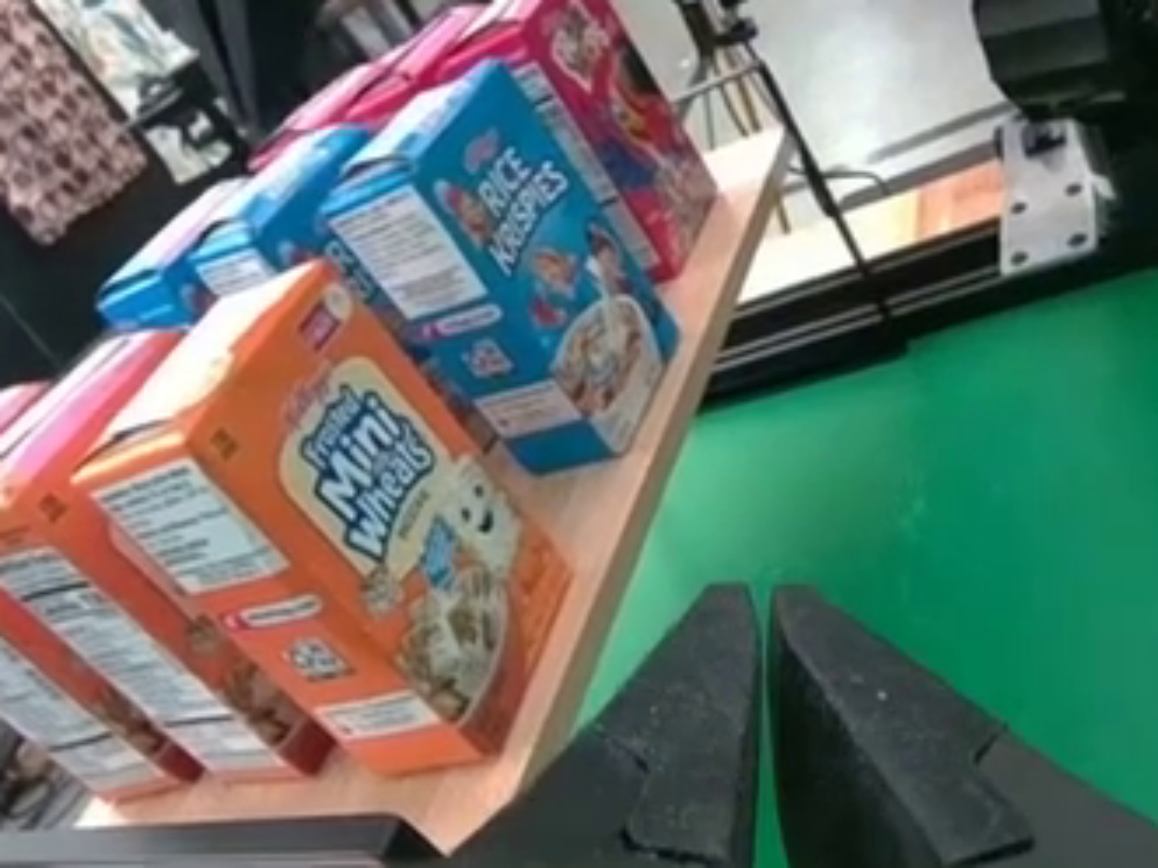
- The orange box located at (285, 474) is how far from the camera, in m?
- around 0.262 metres
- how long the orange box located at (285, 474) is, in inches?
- around 5.1 inches
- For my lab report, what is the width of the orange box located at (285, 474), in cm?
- around 8.0 centimetres
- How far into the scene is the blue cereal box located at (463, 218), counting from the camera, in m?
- around 0.343 metres
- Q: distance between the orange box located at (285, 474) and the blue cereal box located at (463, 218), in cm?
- around 11.3 centimetres
